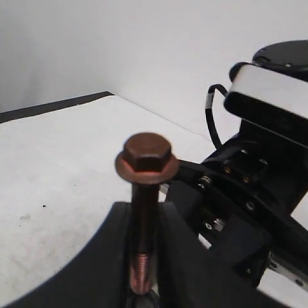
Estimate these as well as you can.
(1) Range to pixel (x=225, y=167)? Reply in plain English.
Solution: Relative to the camera, pixel (x=225, y=167) sits at a depth of 20.1cm.
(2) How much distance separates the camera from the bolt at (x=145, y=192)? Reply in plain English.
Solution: The z-distance from the camera to the bolt at (x=145, y=192) is 9.9cm.
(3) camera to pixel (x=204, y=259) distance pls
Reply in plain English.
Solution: The camera is separated from pixel (x=204, y=259) by 8.1cm.
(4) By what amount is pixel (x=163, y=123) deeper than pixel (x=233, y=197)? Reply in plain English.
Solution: Along the optical axis, pixel (x=163, y=123) is offset behind pixel (x=233, y=197) by 62.9cm.
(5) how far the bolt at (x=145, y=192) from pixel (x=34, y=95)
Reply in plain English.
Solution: From the bolt at (x=145, y=192) to pixel (x=34, y=95) it is 113.9cm.
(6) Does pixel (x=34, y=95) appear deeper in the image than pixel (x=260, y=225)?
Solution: Yes.
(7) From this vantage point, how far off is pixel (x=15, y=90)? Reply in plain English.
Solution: The scene depth at pixel (x=15, y=90) is 117.3cm.
